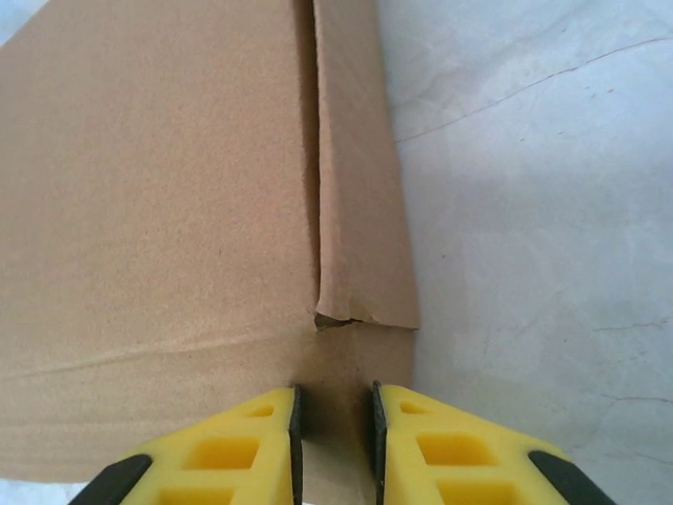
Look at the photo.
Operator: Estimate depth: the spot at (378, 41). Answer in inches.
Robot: Around 5.8 in.
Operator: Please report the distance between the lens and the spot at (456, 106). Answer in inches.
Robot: The camera is 5.2 in from the spot at (456, 106).
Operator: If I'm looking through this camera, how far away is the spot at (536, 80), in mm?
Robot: Depth: 120 mm.
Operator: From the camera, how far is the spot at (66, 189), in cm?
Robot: That's 16.1 cm.
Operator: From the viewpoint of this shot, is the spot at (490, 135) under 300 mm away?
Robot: yes
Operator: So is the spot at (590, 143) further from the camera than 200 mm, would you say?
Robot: no
